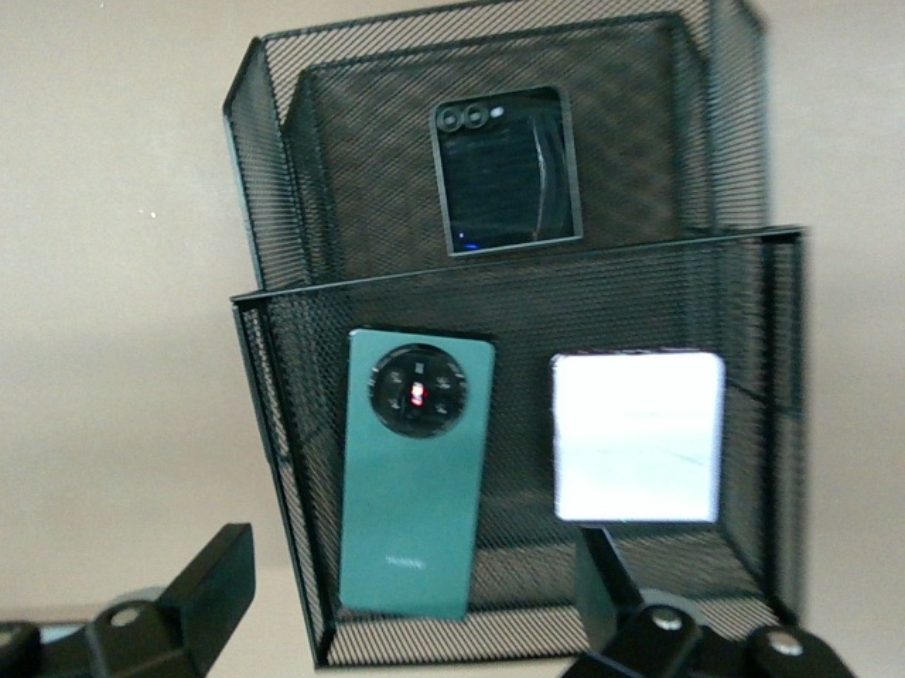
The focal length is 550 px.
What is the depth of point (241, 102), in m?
0.261
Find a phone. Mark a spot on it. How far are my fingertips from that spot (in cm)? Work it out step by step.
Where the fingertips would meet: at (420, 540), depth: about 16.4 cm
Phone: at (637, 415), depth: about 25.2 cm
Ahead = object depth - fingertip depth = 25.2 - 16.4 = 8.8 cm
Right of the fingertips: about 9.4 cm
Down from the fingertips: about -2.5 cm
Total distance = sqrt(ahead^2 + right^2 + down^2) = sqrt(8.8^2 + 9.4^2 + (-2.5)^2) = 13.1 cm
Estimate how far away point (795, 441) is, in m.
0.250
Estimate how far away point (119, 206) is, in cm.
39.1
